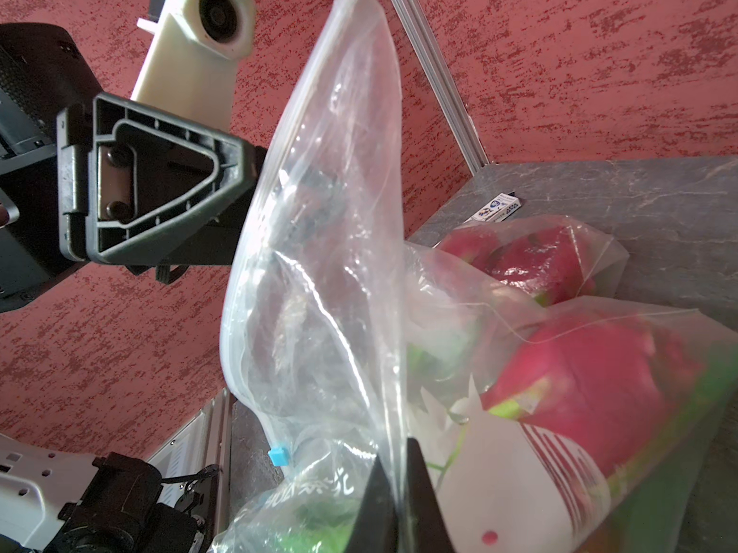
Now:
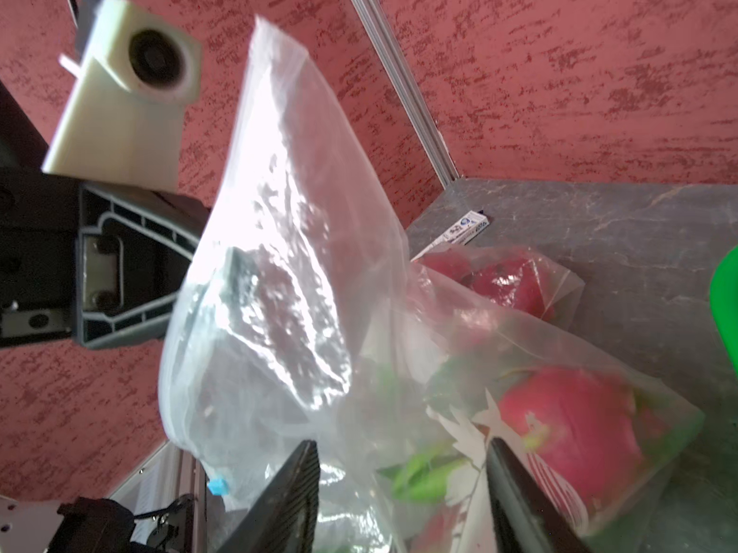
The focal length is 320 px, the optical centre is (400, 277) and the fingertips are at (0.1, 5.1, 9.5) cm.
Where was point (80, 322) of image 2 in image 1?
[94, 234]
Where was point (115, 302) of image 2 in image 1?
[129, 212]
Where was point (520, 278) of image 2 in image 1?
[556, 246]
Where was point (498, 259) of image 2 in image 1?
[532, 229]
